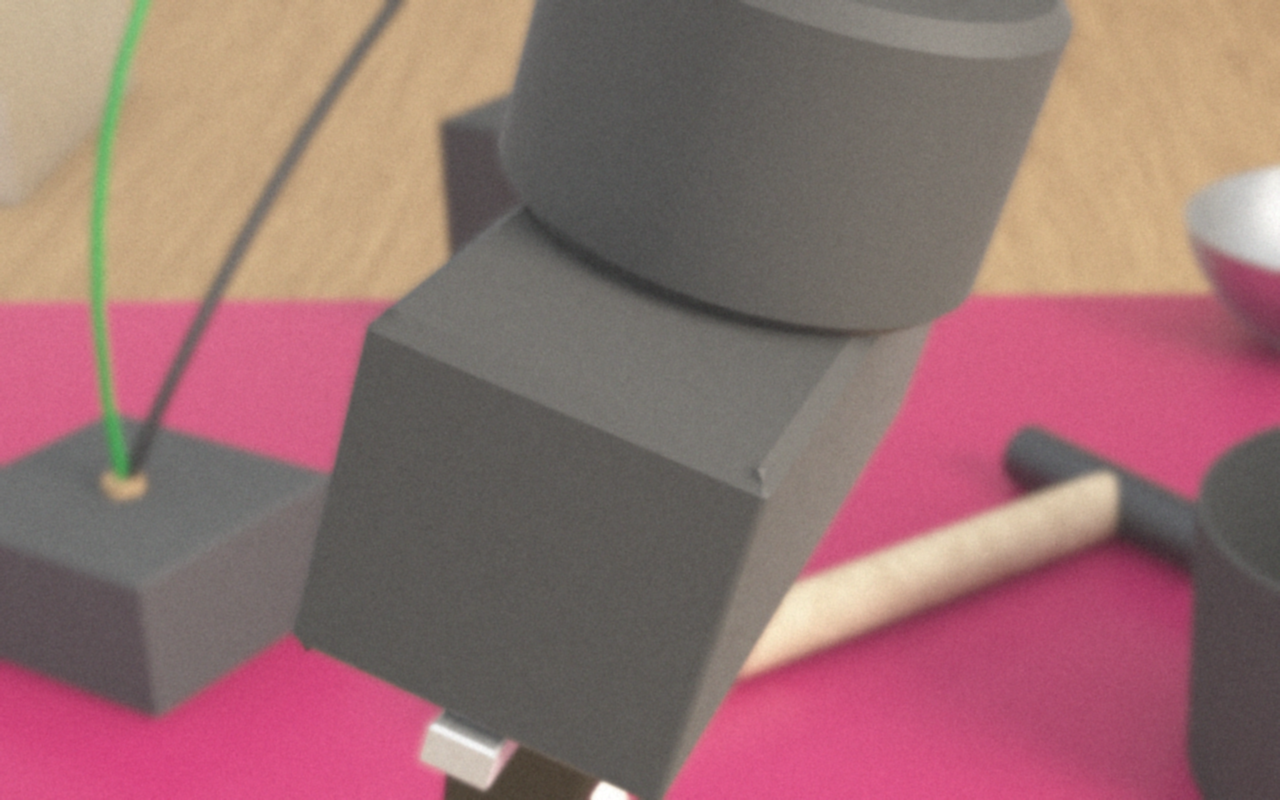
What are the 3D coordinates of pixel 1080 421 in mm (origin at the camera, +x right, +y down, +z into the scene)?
(197, 10, 1014)

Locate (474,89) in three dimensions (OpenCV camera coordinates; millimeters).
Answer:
(-298, -559, 4072)

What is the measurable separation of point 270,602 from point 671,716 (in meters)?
0.603

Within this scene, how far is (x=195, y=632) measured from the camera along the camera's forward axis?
0.815m

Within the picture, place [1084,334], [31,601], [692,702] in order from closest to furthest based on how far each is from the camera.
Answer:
[692,702]
[31,601]
[1084,334]

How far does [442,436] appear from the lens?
0.846 feet

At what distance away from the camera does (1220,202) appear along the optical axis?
3.673ft

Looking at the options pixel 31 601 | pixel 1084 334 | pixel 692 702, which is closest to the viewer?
pixel 692 702

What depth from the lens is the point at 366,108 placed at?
13.080 feet

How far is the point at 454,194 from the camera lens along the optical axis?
42.20 inches

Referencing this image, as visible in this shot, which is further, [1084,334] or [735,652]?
[1084,334]

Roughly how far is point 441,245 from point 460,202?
7.440 ft

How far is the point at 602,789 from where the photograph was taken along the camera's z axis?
353 mm

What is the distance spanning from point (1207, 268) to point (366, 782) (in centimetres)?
49.4

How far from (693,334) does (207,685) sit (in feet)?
1.935

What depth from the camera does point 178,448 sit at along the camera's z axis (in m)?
0.889

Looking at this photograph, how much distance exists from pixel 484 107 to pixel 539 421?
0.838m

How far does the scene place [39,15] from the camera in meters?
3.643

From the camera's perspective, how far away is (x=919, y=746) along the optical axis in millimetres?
777

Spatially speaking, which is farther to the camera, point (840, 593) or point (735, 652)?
point (840, 593)

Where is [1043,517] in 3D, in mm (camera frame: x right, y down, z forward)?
(157, 46, 880)

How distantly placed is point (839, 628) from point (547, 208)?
1.858ft
